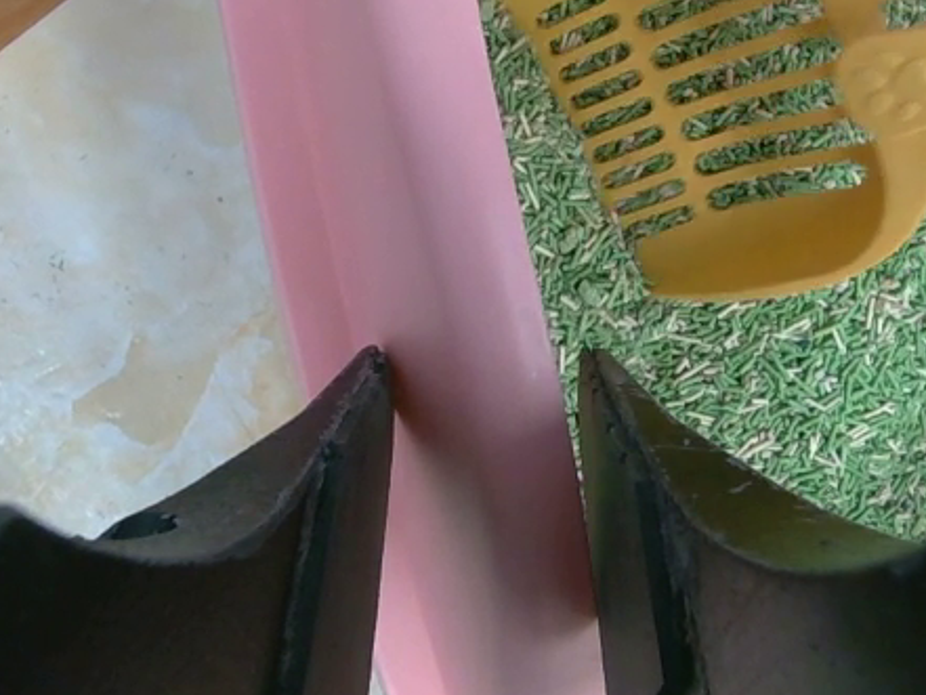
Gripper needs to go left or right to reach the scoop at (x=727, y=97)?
Right
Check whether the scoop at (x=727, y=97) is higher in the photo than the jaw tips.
Yes
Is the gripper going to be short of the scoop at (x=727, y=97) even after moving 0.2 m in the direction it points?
No
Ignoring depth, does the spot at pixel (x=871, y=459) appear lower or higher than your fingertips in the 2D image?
Lower
